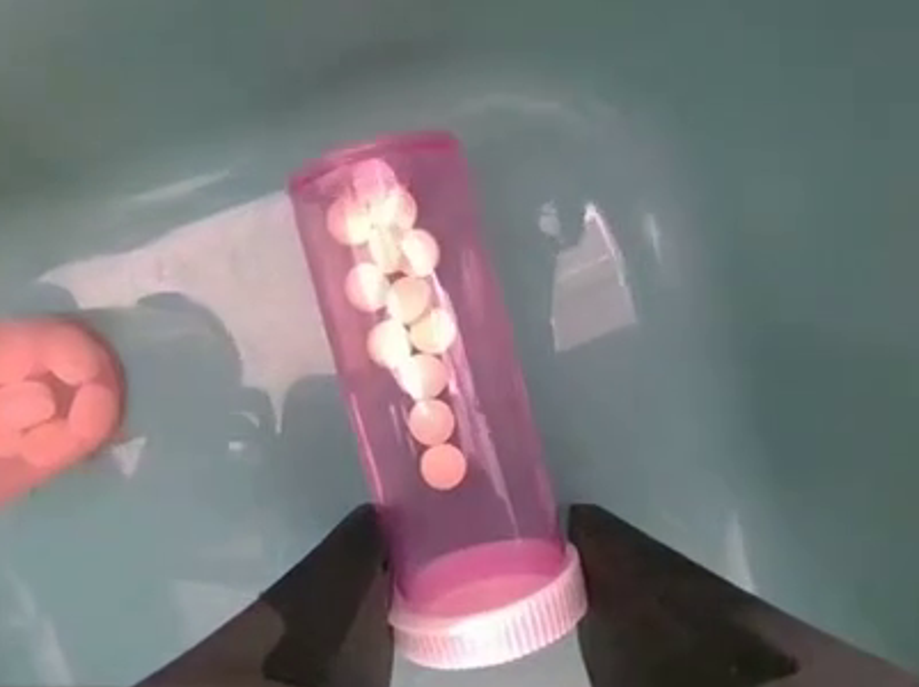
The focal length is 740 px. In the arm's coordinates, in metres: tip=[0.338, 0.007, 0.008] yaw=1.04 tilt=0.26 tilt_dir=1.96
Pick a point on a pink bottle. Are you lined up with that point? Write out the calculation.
Pink bottle: at (487, 566)
Going straight down, the gripper lands at: (486, 541)
Error right in the image ≈ -0.005 m
Error up in the image ≈ 0.002 m
Image right, in the arm's axes = (cos(yaw), sin(yaw)) = (cos(1.04), sin(1.04)) = (0.506, 0.862)
Image up, in the arm's axes = (-sin(yaw), cos(yaw)) = (-0.862, 0.506)
Move = error right * image right + error up * image up = -0.005 * (0.506, 0.862) + 0.002 * (-0.862, 0.506) = (-0.004, -0.003) m
Target = tip + move = (0.338, 0.007) + (-0.004, -0.003) = (0.334, 0.004) m
Distance to move = sqrt((-0.004)^2 + (-0.003)^2) = 0.005 m
Lined up (within 0.02 m)? 0.005 < 0.02, so yes
